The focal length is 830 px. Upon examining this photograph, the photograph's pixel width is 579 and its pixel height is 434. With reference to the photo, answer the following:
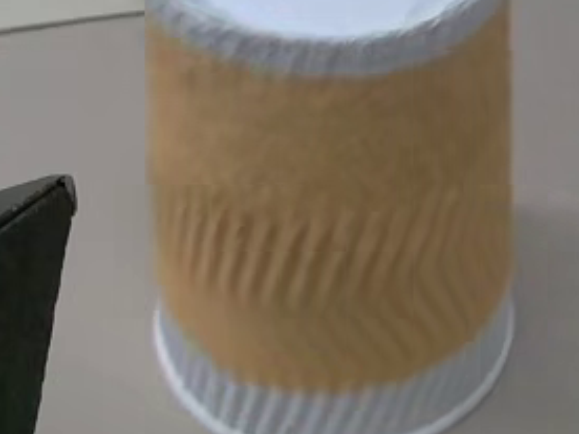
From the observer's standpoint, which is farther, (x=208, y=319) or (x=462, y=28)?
(x=208, y=319)

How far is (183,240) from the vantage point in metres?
0.133

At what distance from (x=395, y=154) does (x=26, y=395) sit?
5.8 cm

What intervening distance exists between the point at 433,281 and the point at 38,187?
0.064 metres

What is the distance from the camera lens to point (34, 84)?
227 mm

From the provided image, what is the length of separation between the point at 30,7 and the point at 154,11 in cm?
15.4

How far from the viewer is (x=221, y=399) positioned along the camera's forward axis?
148mm

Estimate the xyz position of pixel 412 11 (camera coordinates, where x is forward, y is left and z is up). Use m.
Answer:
(0.107, -0.016, 0.027)

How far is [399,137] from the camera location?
11.4 centimetres

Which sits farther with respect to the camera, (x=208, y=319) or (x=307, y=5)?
(x=208, y=319)

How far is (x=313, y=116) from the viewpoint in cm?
11.0

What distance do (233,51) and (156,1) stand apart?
18 mm

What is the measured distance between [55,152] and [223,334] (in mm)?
91

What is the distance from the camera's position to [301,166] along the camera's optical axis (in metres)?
0.114

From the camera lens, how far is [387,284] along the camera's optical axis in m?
0.127

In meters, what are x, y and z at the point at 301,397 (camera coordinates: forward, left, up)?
(0.140, -0.002, -0.030)

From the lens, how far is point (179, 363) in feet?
0.507

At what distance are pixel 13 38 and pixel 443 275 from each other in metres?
0.167

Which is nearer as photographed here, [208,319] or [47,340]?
[47,340]

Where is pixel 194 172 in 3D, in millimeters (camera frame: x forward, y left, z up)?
(123, 14, 7)

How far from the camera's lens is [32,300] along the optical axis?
8.8 cm
